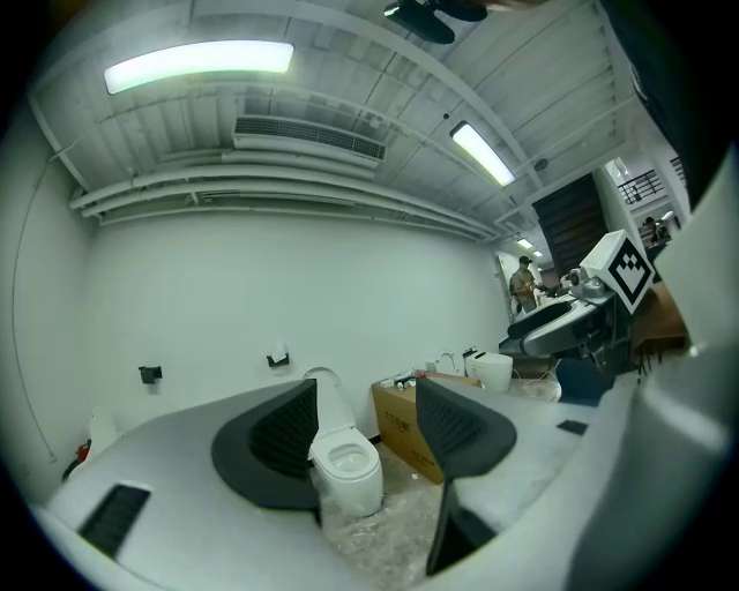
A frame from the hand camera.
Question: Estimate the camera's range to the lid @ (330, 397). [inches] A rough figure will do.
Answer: 50 in

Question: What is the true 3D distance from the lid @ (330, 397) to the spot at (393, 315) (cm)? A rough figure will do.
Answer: 110 cm

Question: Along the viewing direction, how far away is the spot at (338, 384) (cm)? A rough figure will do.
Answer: 133 cm

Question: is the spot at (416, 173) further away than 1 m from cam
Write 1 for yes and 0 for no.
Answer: 1

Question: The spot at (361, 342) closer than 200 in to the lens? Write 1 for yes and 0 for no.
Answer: 1

